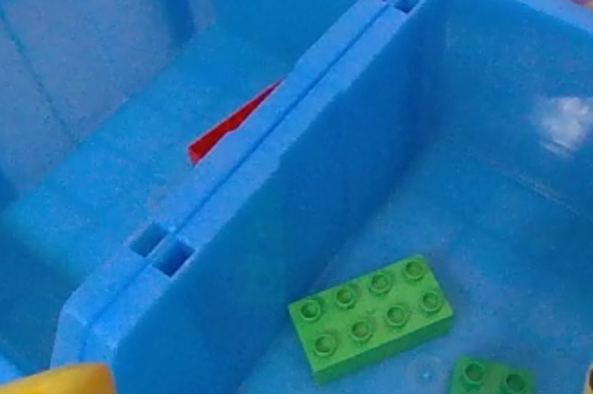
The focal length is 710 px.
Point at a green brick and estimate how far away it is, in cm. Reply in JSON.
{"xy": [393, 309], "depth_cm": 29.8}
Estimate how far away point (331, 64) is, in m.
0.26
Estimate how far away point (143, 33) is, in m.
0.39
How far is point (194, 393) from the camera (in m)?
0.27
